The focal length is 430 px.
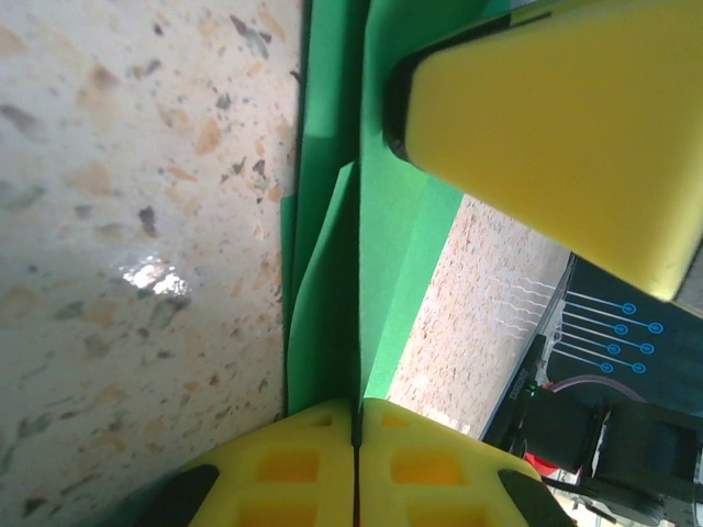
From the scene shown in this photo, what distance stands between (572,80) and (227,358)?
5.9cm

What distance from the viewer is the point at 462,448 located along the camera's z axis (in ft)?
0.222

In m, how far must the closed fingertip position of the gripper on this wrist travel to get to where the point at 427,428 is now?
0.023

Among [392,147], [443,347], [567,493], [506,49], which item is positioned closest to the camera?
[506,49]

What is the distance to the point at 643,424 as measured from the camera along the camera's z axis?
0.341m

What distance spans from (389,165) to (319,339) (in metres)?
0.035

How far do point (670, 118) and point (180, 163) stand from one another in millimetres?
54

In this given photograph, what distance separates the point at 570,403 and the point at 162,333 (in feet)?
1.378

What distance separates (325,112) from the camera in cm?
6.5

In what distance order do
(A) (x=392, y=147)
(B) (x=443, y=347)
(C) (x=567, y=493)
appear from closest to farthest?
(A) (x=392, y=147) < (B) (x=443, y=347) < (C) (x=567, y=493)

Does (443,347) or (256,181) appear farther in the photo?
(443,347)

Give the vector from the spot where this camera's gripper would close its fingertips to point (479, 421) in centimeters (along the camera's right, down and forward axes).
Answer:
(8.8, 7.6, 20.3)

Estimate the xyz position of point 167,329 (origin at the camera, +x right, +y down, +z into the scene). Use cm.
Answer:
(-2.3, 0.9, 5.4)

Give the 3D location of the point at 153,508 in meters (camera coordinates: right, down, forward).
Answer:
(-0.025, 0.031, 0.053)

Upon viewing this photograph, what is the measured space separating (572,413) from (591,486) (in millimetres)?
59

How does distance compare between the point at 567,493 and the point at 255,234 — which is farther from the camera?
the point at 567,493

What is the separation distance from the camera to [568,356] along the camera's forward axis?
68.9 centimetres

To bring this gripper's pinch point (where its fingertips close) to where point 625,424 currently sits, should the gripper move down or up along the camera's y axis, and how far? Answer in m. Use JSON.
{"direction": "down", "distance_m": 0.098}

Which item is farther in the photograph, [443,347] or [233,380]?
[443,347]

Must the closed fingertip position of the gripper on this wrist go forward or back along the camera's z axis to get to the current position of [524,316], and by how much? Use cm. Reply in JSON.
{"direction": "forward", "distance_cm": 24.6}

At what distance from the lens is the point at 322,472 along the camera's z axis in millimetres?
62

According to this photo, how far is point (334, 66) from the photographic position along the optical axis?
2.49 inches

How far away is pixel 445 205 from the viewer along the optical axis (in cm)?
11.7

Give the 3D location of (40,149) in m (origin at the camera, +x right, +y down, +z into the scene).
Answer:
(-0.027, -0.010, 0.037)

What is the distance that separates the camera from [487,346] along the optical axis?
24.2 cm

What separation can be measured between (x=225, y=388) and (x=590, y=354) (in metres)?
0.732

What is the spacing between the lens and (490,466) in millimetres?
63
